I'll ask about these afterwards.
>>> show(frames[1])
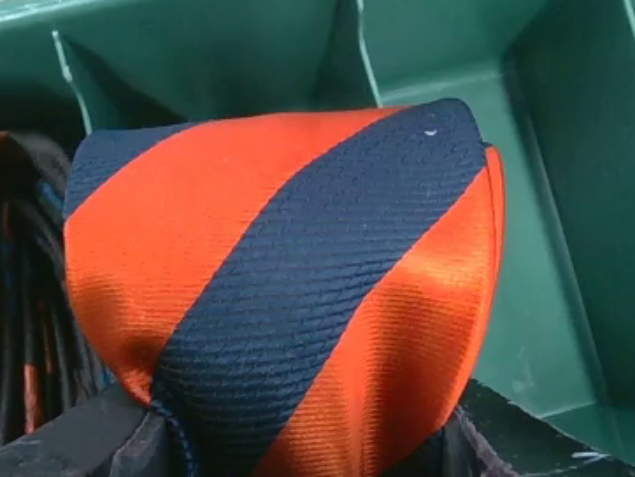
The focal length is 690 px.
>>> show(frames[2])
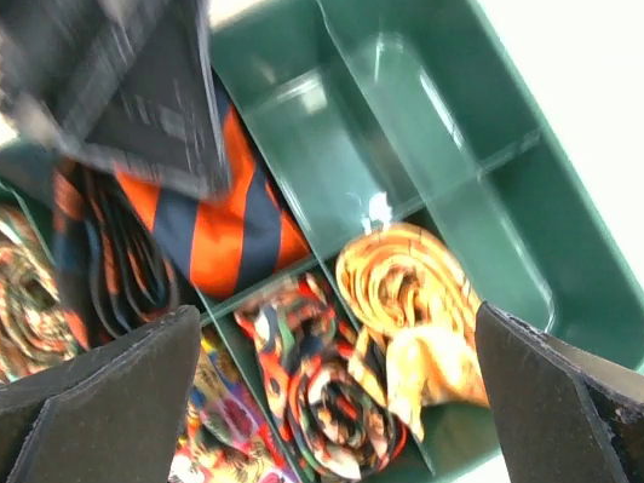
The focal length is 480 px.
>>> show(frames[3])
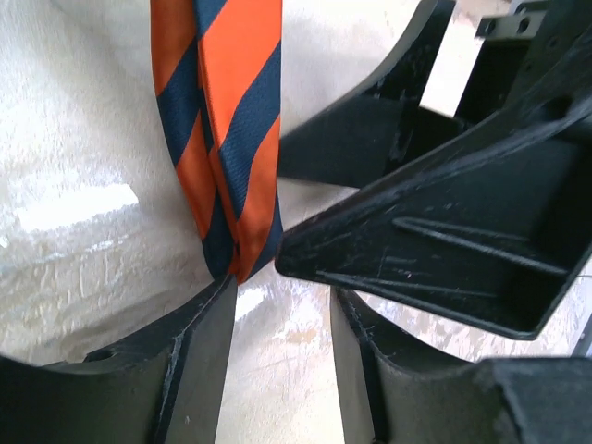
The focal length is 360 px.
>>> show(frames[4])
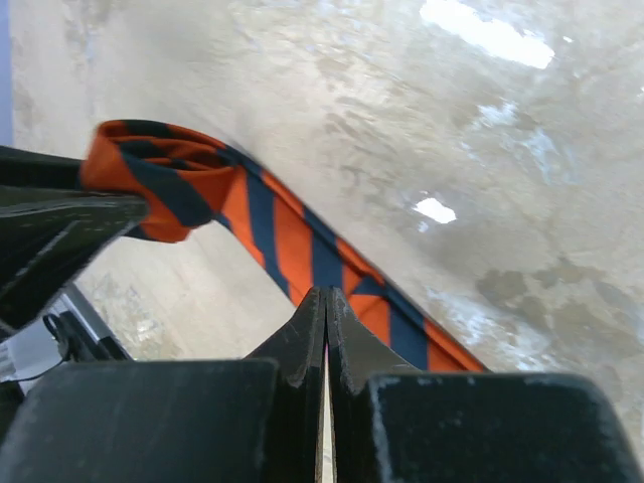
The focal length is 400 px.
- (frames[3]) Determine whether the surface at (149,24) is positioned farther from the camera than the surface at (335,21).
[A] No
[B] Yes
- A
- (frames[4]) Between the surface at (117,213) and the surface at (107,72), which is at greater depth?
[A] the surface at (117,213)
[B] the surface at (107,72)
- B
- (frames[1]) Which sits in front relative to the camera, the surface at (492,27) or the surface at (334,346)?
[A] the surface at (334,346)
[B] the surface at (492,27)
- A
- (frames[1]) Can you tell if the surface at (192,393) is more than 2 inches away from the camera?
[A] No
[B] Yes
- B
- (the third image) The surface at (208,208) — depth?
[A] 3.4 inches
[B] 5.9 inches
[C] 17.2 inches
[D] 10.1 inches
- B
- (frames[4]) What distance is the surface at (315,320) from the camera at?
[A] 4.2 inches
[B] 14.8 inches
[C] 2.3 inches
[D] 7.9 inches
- A
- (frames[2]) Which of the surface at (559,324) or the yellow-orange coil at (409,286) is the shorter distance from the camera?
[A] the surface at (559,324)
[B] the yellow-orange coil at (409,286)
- B
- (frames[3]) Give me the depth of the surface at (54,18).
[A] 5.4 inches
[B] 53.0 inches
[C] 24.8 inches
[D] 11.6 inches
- A
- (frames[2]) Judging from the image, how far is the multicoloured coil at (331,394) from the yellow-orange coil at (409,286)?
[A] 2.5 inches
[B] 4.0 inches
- A
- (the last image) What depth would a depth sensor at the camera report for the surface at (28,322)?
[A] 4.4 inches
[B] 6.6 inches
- B
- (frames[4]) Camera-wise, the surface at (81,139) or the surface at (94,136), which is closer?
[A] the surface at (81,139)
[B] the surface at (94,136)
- B
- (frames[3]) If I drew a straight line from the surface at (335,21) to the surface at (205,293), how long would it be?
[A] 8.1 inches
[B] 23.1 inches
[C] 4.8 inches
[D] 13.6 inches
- A
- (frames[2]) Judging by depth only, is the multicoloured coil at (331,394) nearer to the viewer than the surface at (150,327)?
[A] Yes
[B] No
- B
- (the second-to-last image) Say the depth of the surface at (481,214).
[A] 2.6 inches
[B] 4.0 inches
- B
